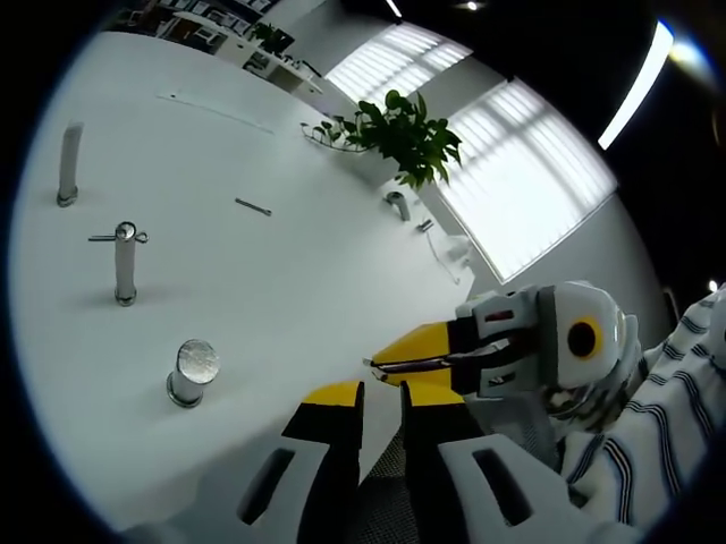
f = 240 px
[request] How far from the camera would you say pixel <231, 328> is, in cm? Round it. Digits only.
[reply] 16
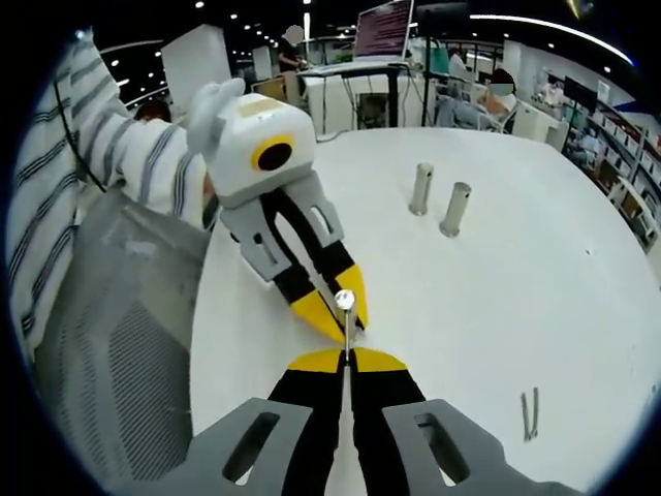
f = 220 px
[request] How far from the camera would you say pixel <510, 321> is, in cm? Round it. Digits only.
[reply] 16
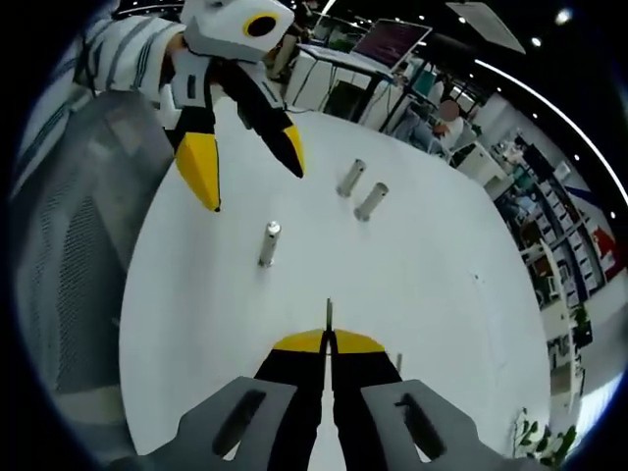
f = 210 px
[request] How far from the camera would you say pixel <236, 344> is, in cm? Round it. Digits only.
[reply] 16
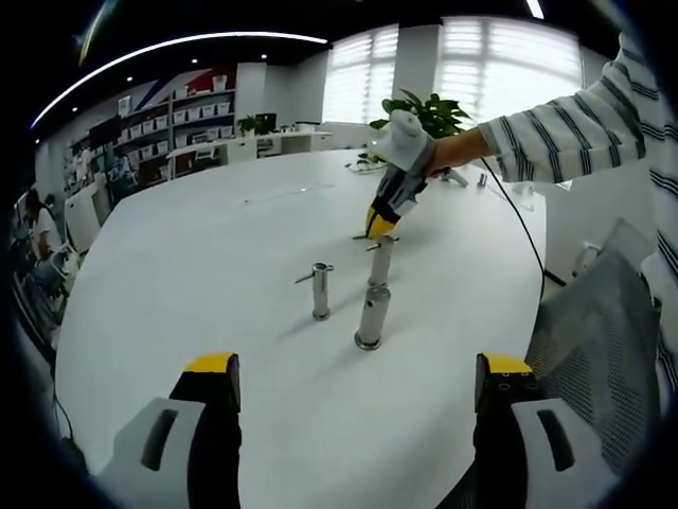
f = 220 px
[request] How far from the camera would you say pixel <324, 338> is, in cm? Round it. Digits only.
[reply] 20
